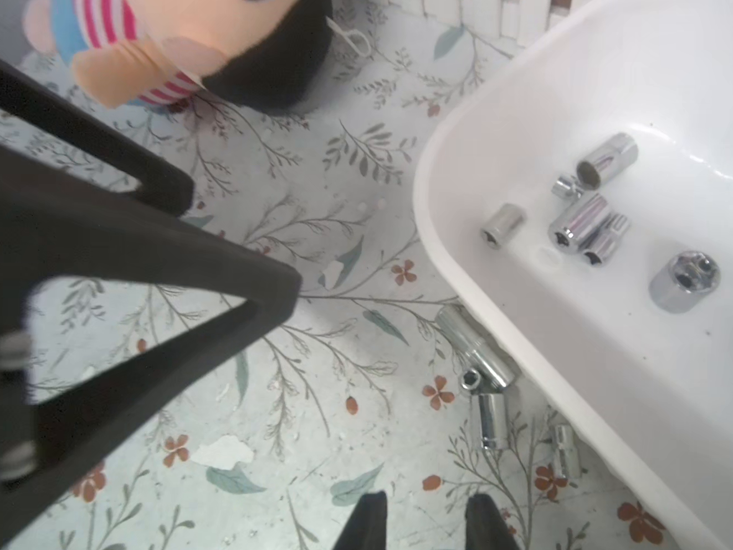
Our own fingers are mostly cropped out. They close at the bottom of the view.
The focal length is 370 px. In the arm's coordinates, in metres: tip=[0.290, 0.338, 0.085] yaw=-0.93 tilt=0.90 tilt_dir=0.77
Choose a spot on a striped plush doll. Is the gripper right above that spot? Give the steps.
Striped plush doll: at (149, 40)
Where the gripper would land: (450, 505)
Gap right in the picture ≈ -0.168 m
Gap up in the picture ≈ 0.229 m
Picture right, in the arm's axes = (cos(yaw), sin(yaw)) = (cos(-0.93), sin(-0.93)) = (0.598, -0.802)
Picture up, in the arm's axes = (-sin(yaw), cos(yaw)) = (0.802, 0.598)
Move = gap right · picture right + gap up · picture up = -0.168 · (0.598, -0.802) + 0.229 · (0.802, 0.598) = (0.083, 0.272) m
New position = tip + move = (0.290, 0.338) + (0.083, 0.272) = (0.373, 0.610) m
Length of the move = √(0.083² + 0.272²) = 0.284 m
Lined up (within 0.02 m)? 0.284 ≥ 0.02, so no
